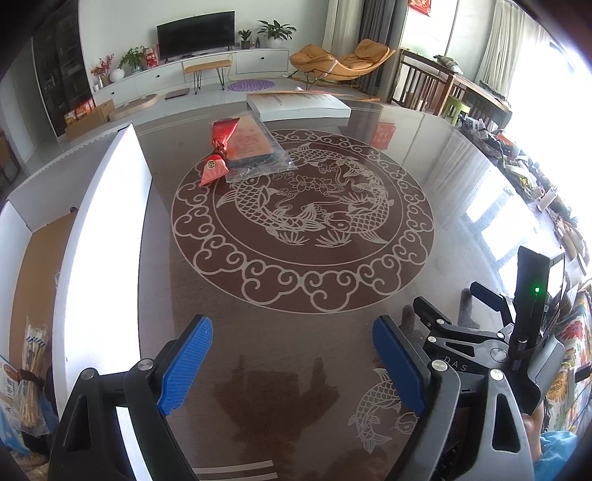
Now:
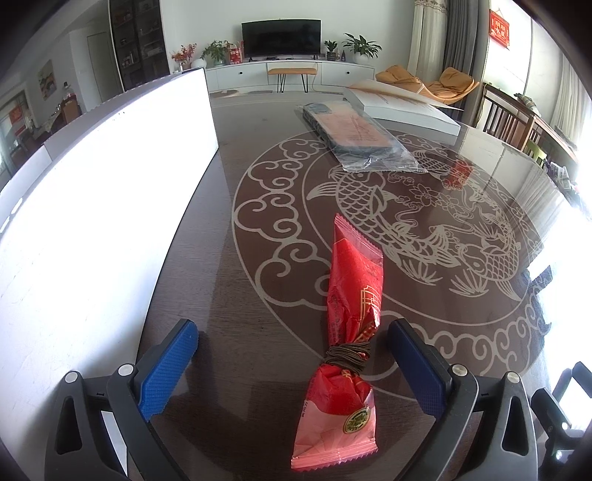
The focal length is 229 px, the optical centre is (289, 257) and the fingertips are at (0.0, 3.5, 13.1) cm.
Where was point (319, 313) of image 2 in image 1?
[231, 273]
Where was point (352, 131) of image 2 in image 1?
[242, 145]
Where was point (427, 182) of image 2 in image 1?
[305, 172]
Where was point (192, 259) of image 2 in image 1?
[154, 262]
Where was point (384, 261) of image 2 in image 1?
[267, 236]
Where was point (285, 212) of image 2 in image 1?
[204, 219]
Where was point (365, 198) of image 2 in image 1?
[254, 197]
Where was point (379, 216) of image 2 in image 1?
[264, 207]
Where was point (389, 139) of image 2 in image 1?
[271, 146]
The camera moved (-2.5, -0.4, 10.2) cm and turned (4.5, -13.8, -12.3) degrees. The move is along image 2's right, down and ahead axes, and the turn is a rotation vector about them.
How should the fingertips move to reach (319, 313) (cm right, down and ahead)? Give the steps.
In image 1: (231, 273)
Lens distortion: too large to triangulate
Estimated depth ≈ 12.1 cm
Right of the camera = (x - centre x) * depth / focal length = (319 - 289) * 12.1 / 229 = 1.6 cm
Down from the camera = (y - centre y) * depth / focal length = (313 - 257) * 12.1 / 229 = 3.0 cm
Offset = (right, down, depth) - fingertips = (1.6, 3.0, 12.1) - (0.0, 3.5, 13.1) = (1.6, -0.5, -1.0) cm
Is that point where the fingertips would close? yes
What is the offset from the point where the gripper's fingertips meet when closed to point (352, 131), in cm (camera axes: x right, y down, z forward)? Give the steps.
In image 1: (242, 145)
Lens distortion: large, but it mostly cancels out here
Corrected for the turn = (242, 145) rotated by (-4.5, 13.8, 12.3) degrees = (320, 166)
Shift in y = 166 - 131 = 35 px
Pixels from centre = 166 - 257 = -91 px
Depth = (focal length * move down - pixels from centre * move ahead) / shift = (229 * (-0.4) - (-91) * 10.2) / 35 = (-91.6 - (-928.2)) / 35 = 836.6 / 35 = 23.9 cm
Right of the camera ≈ 7.5 cm
Down from the camera ≈ -15.2 cm
Offset = (right, down, depth) - fingertips = (7.5, -15.2, 23.9) - (0.0, 3.5, 13.1) = (7.5, -18.7, 10.8) cm
Is that point where the fingertips would close? no
